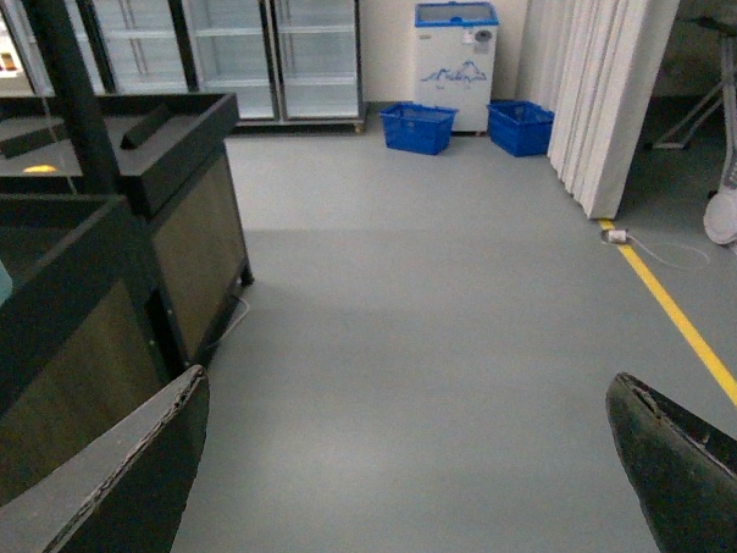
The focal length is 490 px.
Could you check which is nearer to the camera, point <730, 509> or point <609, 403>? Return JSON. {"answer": "point <730, 509>"}
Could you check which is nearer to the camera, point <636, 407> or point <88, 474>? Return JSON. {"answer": "point <88, 474>"}
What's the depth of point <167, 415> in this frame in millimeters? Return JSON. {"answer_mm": 81}
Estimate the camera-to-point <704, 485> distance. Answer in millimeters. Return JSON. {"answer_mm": 74}
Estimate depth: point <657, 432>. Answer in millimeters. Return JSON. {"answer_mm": 84}
